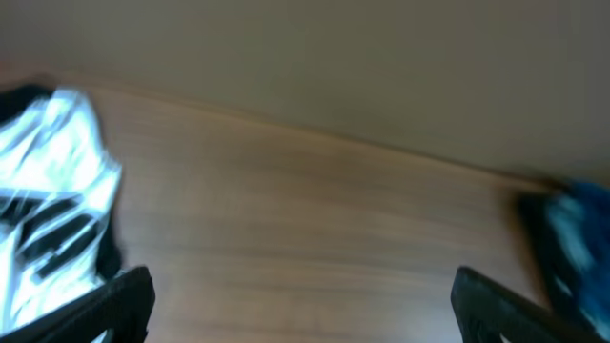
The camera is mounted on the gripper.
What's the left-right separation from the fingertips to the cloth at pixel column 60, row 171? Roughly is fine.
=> Left by 12 inches.
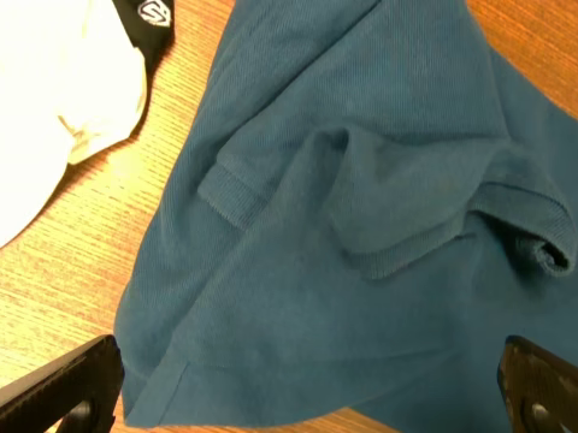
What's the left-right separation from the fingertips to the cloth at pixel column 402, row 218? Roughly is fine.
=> Right by 2 inches.
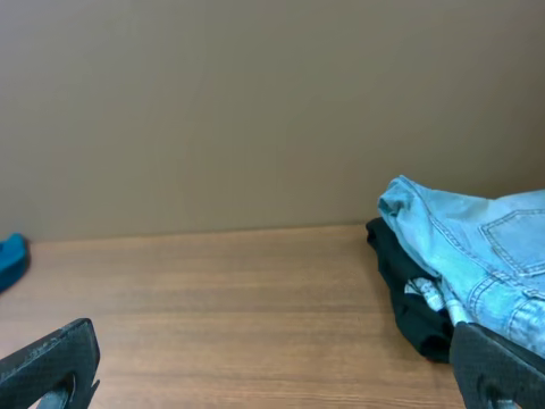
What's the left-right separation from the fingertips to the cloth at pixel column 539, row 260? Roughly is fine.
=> Right by 11 inches.
